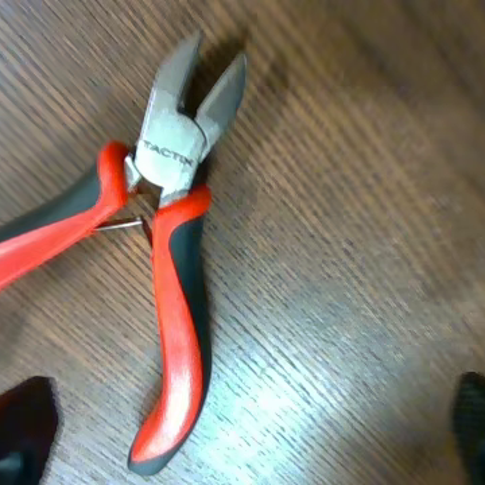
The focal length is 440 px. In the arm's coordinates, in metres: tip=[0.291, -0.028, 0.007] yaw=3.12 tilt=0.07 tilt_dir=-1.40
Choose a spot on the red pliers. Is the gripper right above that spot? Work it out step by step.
Red pliers: at (178, 139)
Spot straight below the gripper: (256, 338)
Error right in the picture ≈ -0.015 m
Error up in the picture ≈ 0.054 m
Picture right, in the arm's axes = (cos(yaw), sin(yaw)) = (cos(3.12), sin(3.12)) = (-1.000, 0.022)
Picture up, in the arm's axes = (-sin(yaw), cos(yaw)) = (-0.022, -1.000)
Move = error right × picture right + error up × picture up = -0.015 × (-1.000, 0.022) + 0.054 × (-0.022, -1.000) = (0.014, -0.054) m
Goal = tip + move = (0.291, -0.028) + (0.014, -0.054) = (0.305, -0.082) m
Distance to move = √(0.014² + (-0.054)²) = 0.056 m
Lined up (within 0.02 m)? 0.056 ≥ 0.02, so no
